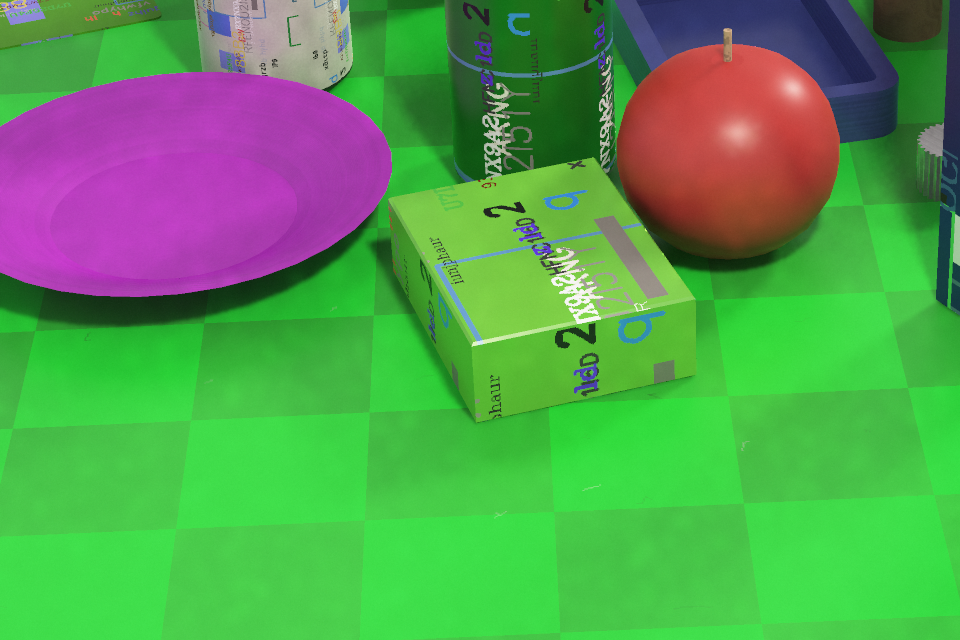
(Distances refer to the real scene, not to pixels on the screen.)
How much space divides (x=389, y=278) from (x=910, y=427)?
17.5cm

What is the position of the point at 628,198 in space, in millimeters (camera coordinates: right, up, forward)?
(46, 37, 858)

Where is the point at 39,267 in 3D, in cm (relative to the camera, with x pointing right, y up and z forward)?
(-13.5, 1.6, 85.7)

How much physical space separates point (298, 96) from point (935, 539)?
0.974 feet

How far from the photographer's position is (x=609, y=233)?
829 millimetres

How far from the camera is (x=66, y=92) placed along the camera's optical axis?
98.1cm

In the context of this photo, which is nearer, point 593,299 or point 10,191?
point 593,299

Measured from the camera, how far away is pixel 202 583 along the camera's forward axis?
74.2 centimetres

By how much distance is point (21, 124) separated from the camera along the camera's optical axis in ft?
3.04

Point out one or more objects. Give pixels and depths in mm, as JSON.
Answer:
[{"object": "box", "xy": [541, 289], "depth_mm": 805}]

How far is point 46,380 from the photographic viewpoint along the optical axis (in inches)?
32.59

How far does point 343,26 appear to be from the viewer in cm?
96.2

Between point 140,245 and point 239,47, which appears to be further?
point 239,47

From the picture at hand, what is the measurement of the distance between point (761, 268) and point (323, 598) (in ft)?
0.66

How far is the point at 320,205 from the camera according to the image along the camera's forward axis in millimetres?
888

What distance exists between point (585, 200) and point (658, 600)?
0.533 ft

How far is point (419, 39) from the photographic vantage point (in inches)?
39.44

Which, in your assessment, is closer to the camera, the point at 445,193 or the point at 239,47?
the point at 445,193
